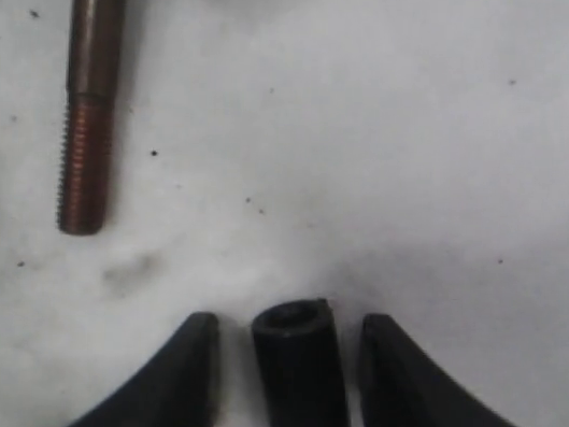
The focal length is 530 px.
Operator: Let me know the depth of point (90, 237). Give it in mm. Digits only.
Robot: 121
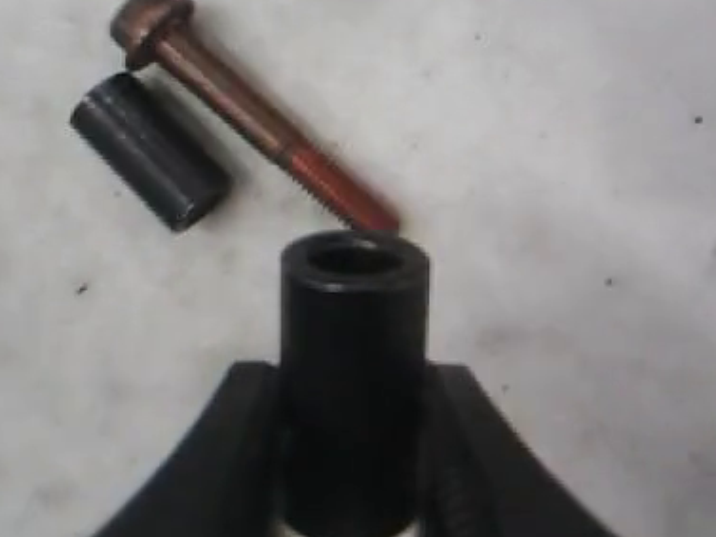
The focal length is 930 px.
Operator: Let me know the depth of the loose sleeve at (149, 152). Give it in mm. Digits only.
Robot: 186
